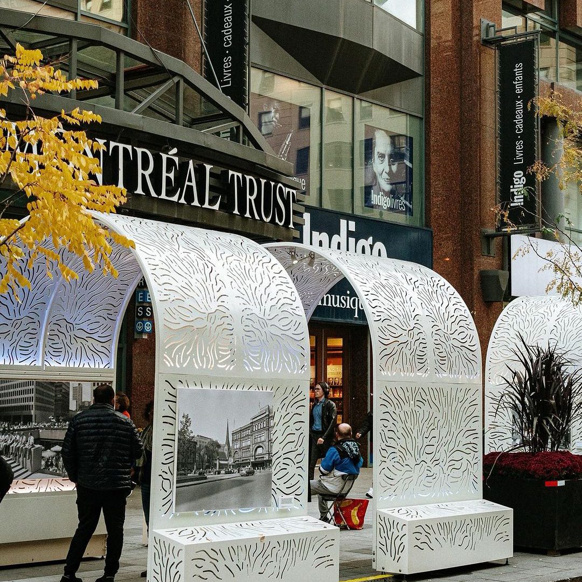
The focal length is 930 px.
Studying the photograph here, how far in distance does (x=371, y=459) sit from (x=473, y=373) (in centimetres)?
1153

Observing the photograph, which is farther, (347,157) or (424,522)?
(347,157)

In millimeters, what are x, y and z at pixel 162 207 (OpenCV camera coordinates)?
(-1803, -1176, 13078)

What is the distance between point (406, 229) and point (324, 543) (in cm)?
1536

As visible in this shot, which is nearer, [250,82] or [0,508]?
[0,508]

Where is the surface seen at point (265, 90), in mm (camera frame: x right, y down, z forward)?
(-566, -4430, 20625)

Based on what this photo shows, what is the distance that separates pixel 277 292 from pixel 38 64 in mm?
3139

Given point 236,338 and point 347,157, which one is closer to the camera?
point 236,338

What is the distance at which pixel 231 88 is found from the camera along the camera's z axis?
1684 cm

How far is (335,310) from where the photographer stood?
69.4 ft

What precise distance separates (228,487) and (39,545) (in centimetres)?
266

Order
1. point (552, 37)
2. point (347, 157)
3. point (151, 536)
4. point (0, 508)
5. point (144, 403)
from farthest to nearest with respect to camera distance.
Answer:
1. point (552, 37)
2. point (347, 157)
3. point (144, 403)
4. point (0, 508)
5. point (151, 536)

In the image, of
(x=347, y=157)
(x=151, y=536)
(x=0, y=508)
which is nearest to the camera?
(x=151, y=536)

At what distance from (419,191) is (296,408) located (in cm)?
1598

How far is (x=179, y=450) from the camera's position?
814cm

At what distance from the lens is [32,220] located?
765cm

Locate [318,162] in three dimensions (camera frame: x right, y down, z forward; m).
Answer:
(0.65, -3.00, 21.73)

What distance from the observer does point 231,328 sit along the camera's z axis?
864cm

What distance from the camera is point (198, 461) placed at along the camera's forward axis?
8289 millimetres

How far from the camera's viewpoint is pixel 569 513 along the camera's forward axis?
1138cm

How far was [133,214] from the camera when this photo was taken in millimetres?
13188

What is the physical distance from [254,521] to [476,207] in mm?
16855

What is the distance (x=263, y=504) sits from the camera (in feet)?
29.4
